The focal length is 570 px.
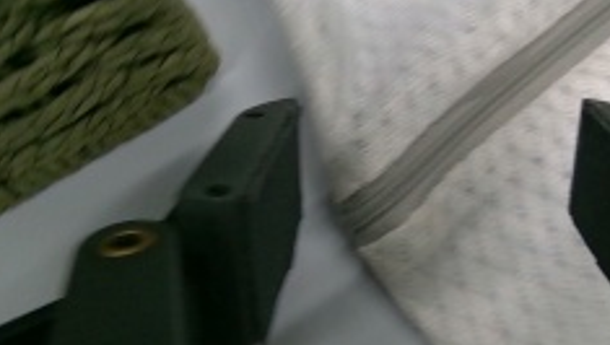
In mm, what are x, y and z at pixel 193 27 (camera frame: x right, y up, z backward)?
(-20, 27, -107)

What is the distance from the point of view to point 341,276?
0.405 feet

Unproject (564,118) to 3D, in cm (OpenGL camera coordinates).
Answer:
(6.2, 1.3, -12.6)

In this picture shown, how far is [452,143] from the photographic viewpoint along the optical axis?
126 mm

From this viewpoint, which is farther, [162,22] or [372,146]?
[372,146]

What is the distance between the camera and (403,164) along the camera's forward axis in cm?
12.6

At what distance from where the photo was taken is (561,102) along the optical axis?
12.7cm

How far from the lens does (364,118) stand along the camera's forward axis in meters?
0.13

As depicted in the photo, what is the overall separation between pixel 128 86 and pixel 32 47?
0.074ft

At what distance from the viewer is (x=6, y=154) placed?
4.41 inches

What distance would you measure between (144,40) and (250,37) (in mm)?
38

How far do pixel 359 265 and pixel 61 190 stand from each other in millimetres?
66

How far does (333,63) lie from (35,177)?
2.61 inches

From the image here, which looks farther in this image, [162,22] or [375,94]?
[375,94]

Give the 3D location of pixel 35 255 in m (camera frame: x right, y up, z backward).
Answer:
(-0.055, -0.017, -0.129)

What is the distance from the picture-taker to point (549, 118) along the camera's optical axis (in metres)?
0.13

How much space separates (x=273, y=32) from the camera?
136mm

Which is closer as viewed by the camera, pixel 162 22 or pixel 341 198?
pixel 162 22

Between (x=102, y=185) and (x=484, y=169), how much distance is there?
0.08m

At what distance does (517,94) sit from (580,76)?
17 mm

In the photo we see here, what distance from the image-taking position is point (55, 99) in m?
0.11
